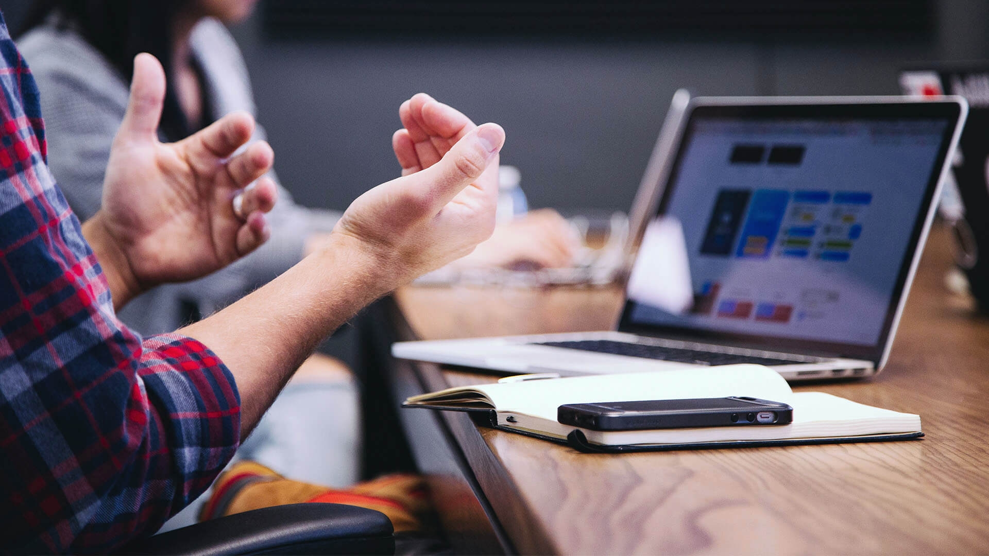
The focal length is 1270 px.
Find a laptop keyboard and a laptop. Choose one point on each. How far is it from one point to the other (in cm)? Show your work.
Laptop keyboard: at (667, 353), depth ≈ 88.8 cm
Laptop: at (764, 243), depth ≈ 93.3 cm
Offset in the image plane ≈ 10.9 cm
Depth offset = 93.3 − 88.8 = 4.5 cm
Straight-line distance = √(offset in the image plane² + depth offset²) = √(10.9² + 4.5²) = 11.8 cm
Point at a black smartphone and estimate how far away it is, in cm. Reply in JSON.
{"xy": [676, 413], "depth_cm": 64.6}
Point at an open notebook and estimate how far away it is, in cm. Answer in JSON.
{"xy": [672, 385], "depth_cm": 68.9}
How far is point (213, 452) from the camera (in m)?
0.691
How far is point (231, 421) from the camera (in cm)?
69.4
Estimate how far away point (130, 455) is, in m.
0.645
